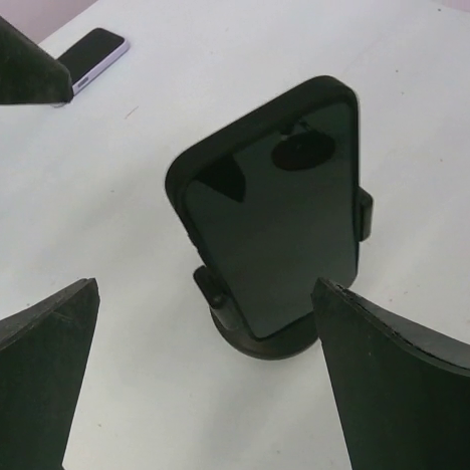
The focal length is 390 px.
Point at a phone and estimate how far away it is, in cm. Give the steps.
Location: (278, 226)
Edge pixels: (202, 257), (357, 170)
Apparent span = √((357 − 202)² + (257 − 170)²) = 178 px
Real span ≈ 8.6 cm
Depth = focal length × real span ÷ apparent span = 390 × 8.6 ÷ 178 = 18.8 cm
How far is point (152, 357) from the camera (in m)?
0.369
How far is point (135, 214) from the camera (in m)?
0.446
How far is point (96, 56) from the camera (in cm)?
56.7
